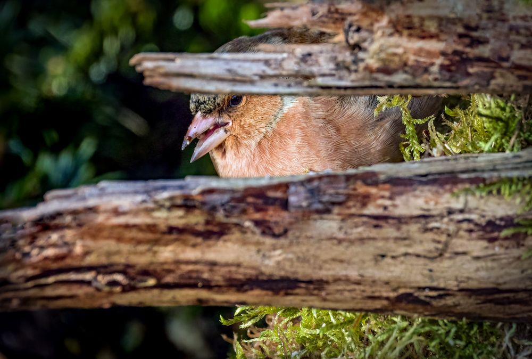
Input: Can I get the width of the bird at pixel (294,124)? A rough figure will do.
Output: 5 centimeters
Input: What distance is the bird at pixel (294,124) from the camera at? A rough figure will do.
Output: 30 centimeters
